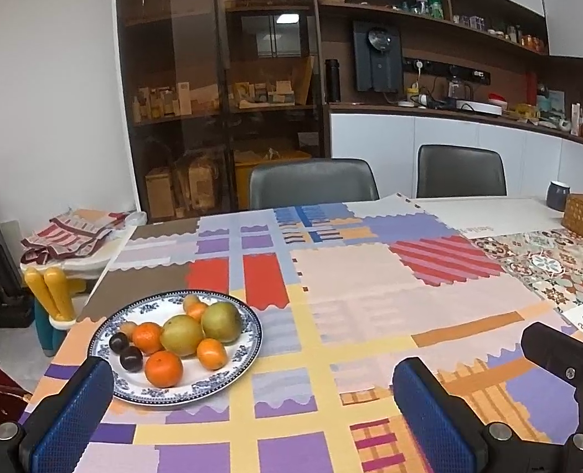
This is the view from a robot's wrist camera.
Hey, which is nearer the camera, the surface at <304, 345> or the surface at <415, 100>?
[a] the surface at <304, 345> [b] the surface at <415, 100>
a
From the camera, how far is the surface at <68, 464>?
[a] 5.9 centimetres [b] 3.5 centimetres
a
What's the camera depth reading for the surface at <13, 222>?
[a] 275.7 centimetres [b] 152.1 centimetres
b
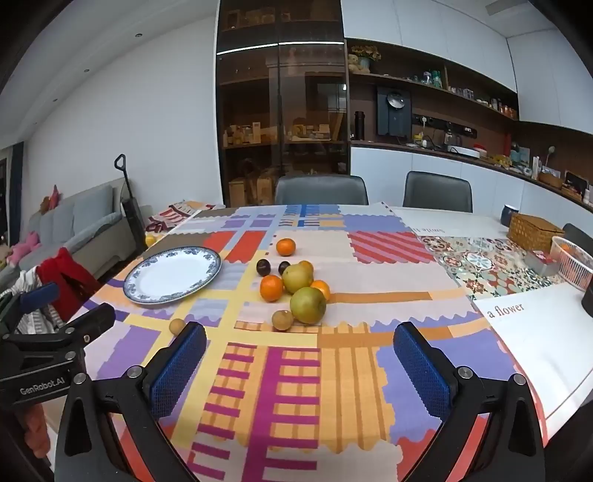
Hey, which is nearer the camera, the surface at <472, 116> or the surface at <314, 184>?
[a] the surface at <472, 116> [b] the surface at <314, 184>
b
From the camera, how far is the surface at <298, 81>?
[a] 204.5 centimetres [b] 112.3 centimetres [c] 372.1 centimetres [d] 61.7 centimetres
b
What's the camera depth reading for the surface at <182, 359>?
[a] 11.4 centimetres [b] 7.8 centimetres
b
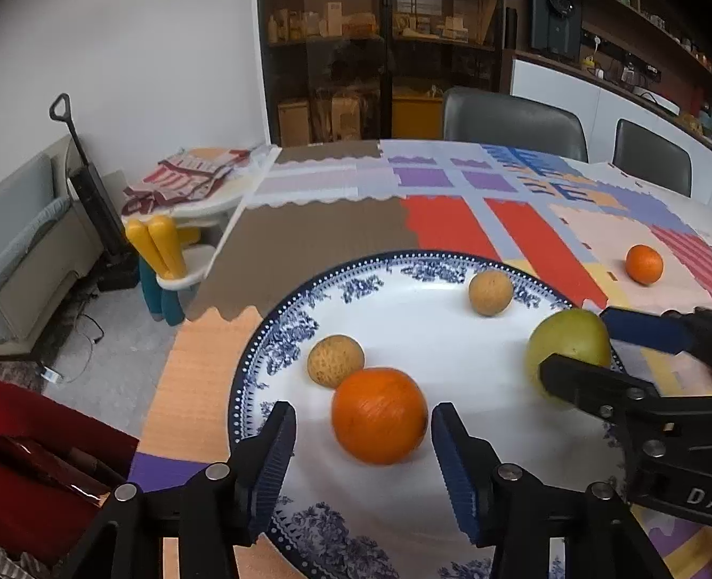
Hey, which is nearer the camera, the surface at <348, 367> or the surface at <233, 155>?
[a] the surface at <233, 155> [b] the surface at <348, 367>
b
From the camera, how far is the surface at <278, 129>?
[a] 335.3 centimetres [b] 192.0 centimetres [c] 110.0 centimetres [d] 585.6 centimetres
c
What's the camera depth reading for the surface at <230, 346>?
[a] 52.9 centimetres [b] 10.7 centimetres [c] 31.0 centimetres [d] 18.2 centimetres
d
